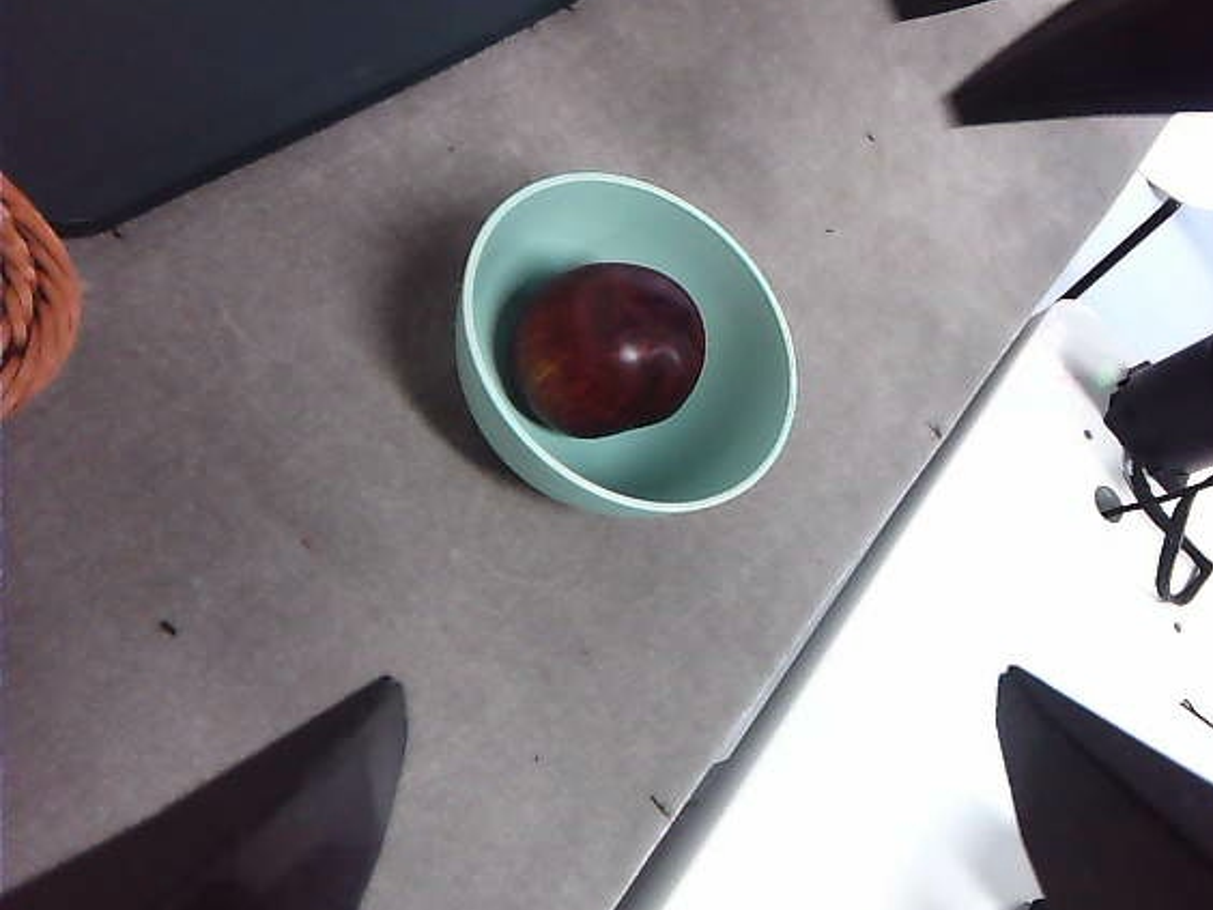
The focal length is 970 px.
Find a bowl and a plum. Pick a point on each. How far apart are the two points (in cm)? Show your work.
Bowl: pixel (743, 409), depth ≈ 35.9 cm
Plum: pixel (605, 351), depth ≈ 31.1 cm
Offset in the image plane ≈ 4.9 cm
Depth offset = 35.9 - 31.1 = 4.8 cm
Straight-line distance = √(offset in the image plane² + depth offset²) = √(4.9² + 4.8²) = 6.9 cm
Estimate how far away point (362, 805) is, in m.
0.11
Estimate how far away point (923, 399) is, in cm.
45.5
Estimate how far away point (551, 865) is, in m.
0.30
